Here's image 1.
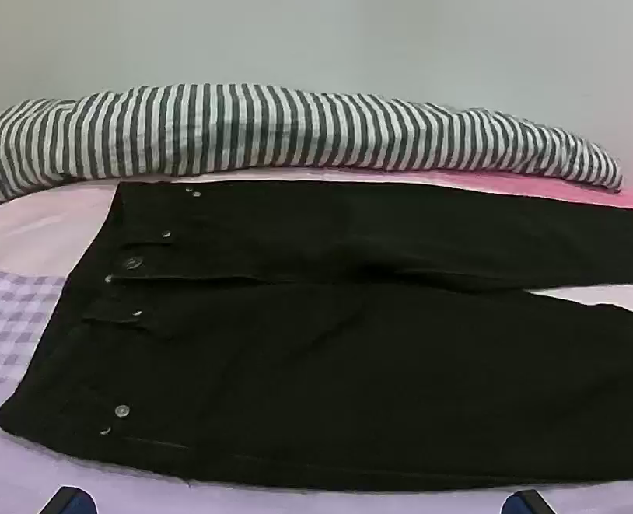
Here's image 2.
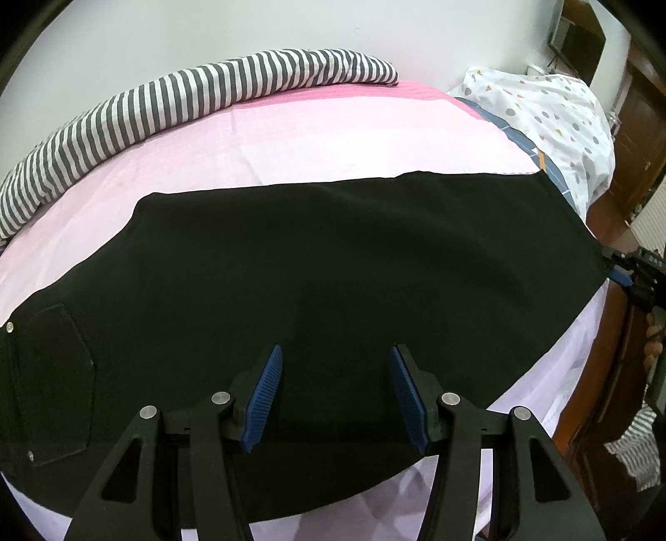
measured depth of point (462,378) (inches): 5.3
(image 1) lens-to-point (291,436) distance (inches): 11.1
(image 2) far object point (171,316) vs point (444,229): point (444,229)
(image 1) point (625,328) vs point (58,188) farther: point (58,188)
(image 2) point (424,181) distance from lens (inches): 8.8
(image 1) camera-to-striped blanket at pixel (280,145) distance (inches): 22.9
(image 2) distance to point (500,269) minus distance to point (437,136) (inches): -4.7
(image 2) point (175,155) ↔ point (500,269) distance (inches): 14.2
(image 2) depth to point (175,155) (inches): 9.3
